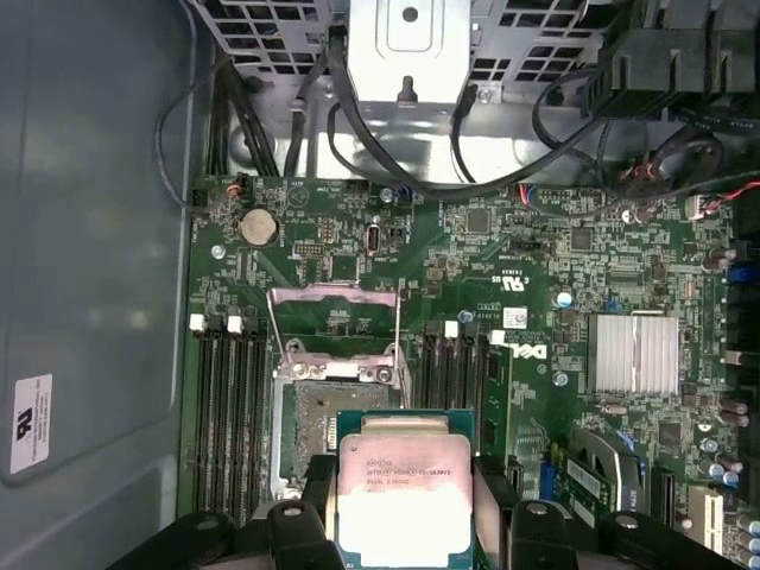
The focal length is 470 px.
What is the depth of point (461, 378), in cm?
25.7
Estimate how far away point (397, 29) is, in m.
0.186
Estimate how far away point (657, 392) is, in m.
0.249
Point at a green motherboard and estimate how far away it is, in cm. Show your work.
Location: (483, 266)
Opposite edges: (185, 349), (721, 349)
Span in the image = 721 − 185 = 536 px
Physical span ≈ 29.8 cm
Distance = focal length × physical span ÷ span in the image = 470 × 29.8 ÷ 536 = 26.1 cm
